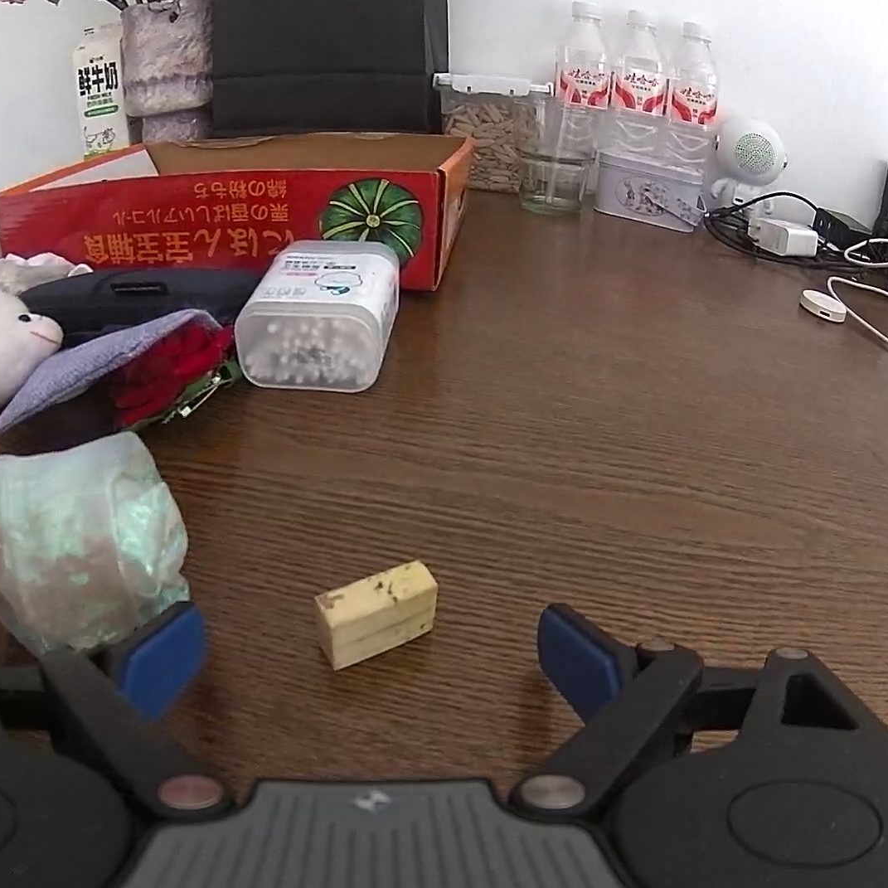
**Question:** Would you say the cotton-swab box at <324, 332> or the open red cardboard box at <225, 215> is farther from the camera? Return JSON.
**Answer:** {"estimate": "open red cardboard box"}

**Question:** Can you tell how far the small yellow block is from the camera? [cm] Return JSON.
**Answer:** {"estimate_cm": 15.4}

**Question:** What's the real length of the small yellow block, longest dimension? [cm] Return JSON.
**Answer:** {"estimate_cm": 3.3}

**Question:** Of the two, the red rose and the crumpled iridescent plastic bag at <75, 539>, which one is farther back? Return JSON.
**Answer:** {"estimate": "red rose"}

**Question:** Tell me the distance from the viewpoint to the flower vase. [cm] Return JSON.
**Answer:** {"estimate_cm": 57.6}

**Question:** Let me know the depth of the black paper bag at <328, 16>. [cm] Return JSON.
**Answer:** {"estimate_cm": 51.9}

